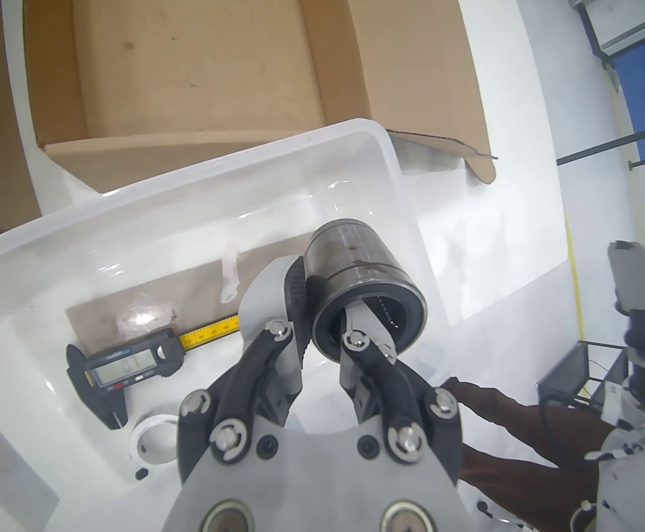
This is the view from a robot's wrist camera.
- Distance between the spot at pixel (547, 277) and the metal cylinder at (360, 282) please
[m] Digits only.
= 2.281
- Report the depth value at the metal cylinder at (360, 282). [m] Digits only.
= 0.105
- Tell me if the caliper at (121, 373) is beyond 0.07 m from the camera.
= yes
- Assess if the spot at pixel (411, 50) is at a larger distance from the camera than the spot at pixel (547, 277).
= no
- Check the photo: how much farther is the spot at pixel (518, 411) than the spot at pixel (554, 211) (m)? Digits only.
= 0.379
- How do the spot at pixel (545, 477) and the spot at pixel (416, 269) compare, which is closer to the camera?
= spot at pixel (416, 269)
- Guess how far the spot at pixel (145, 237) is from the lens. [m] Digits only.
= 0.187
